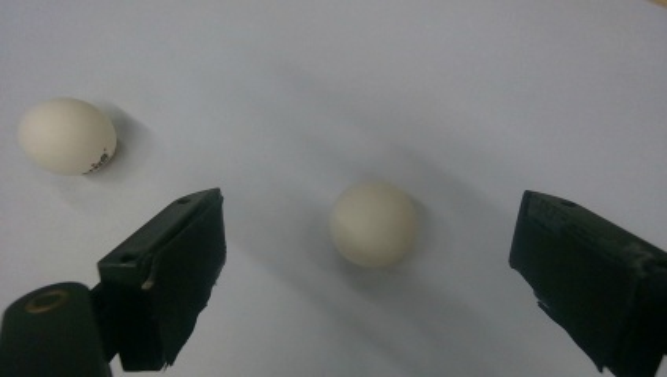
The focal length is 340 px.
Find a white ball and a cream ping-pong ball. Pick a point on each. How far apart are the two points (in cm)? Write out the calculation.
White ball: at (373, 214), depth ≈ 14.5 cm
Cream ping-pong ball: at (65, 129), depth ≈ 15.9 cm
Offset across the image ≈ 14.8 cm
Depth offset = 15.9 − 14.5 = 1.4 cm
Straight-line distance = √(offset across the image² + depth offset²) = √(14.8² + 1.4²) = 14.9 cm
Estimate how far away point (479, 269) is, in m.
0.174
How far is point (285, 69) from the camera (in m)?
0.212
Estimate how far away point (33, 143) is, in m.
0.158
